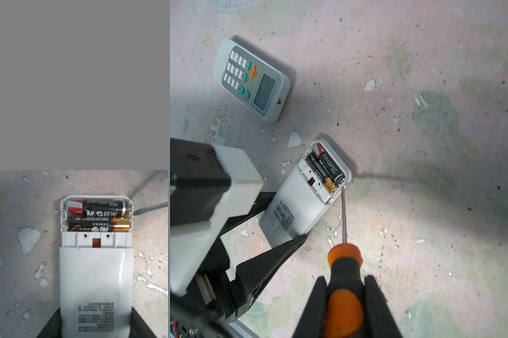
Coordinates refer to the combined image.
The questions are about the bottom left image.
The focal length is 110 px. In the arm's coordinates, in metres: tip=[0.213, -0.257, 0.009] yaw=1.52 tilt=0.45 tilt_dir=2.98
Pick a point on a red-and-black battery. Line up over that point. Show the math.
Red-and-black battery: at (96, 208)
Going straight down, the gripper lands at: (93, 312)
Error right in the picture ≈ 0.001 m
Error up in the picture ≈ 0.078 m
Picture right, in the arm's axes = (cos(yaw), sin(yaw)) = (cos(1.52), sin(1.52)) = (0.051, 0.999)
Picture up, in the arm's axes = (-sin(yaw), cos(yaw)) = (-0.999, 0.051)
Move = error right × picture right + error up × picture up = 0.001 × (0.051, 0.999) + 0.078 × (-0.999, 0.051) = (-0.078, 0.005) m
Goal = tip + move = (0.213, -0.257) + (-0.078, 0.005) = (0.135, -0.252) m
Length of the move = √((-0.078)² + 0.005²) = 0.078 m
Lined up already (within 0.02 m)? 0.078 ≥ 0.02, so no
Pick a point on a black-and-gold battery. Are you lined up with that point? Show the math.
Black-and-gold battery: at (97, 225)
Going straight down, the gripper lands at: (93, 312)
Error right in the picture ≈ 0.003 m
Error up in the picture ≈ 0.066 m
Picture right, in the arm's axes = (cos(yaw), sin(yaw)) = (cos(1.52), sin(1.52)) = (0.051, 0.999)
Picture up, in the arm's axes = (-sin(yaw), cos(yaw)) = (-0.999, 0.051)
Move = error right × picture right + error up × picture up = 0.003 × (0.051, 0.999) + 0.066 × (-0.999, 0.051) = (-0.066, 0.006) m
Goal = tip + move = (0.213, -0.257) + (-0.066, 0.006) = (0.147, -0.251) m
Length of the move = √((-0.066)² + 0.006²) = 0.066 m
Lined up (within 0.02 m)? 0.066 ≥ 0.02, so no
